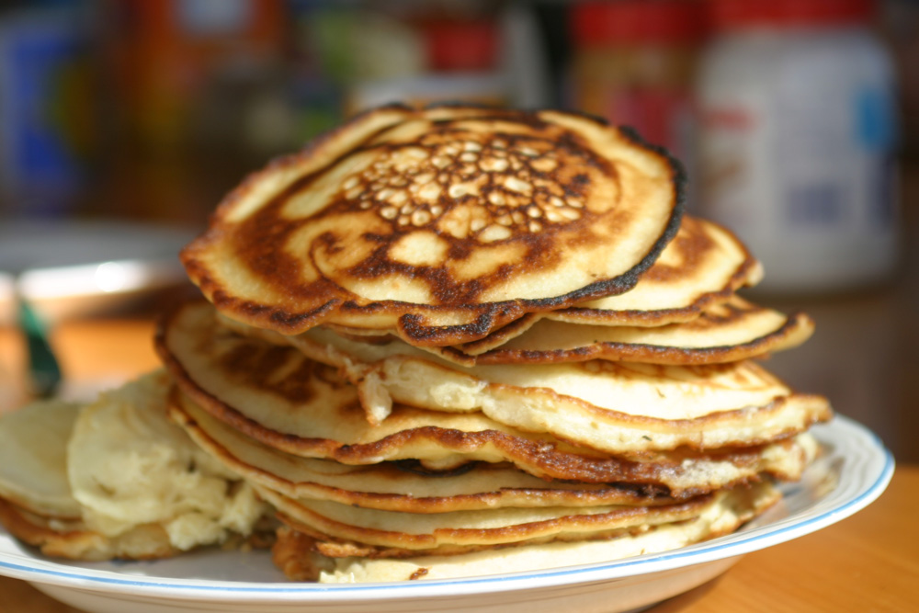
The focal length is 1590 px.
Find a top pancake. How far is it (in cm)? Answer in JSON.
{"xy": [440, 222], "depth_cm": 39.9}
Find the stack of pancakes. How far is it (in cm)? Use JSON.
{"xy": [482, 348], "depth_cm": 36.9}
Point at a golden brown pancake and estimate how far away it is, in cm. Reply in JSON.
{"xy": [410, 432], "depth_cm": 37.7}
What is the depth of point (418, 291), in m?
0.38
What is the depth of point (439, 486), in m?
0.38
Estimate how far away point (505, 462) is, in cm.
38.9
